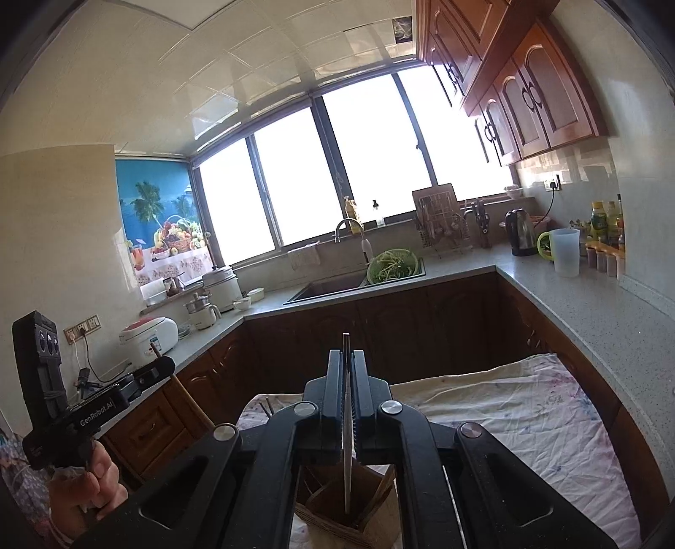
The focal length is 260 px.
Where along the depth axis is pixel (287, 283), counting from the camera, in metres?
Approximately 1.979 metres

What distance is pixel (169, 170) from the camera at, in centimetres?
Approximately 176.0 centimetres

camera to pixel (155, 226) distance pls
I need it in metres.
Approximately 1.605 metres

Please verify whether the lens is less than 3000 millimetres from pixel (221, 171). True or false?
True

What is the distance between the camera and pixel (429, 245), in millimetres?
Approximately 1480 millimetres

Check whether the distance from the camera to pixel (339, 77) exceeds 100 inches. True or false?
False

